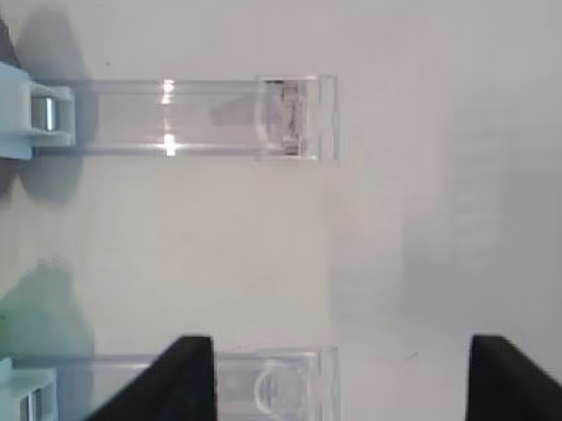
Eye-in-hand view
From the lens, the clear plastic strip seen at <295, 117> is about 32 centimeters away.
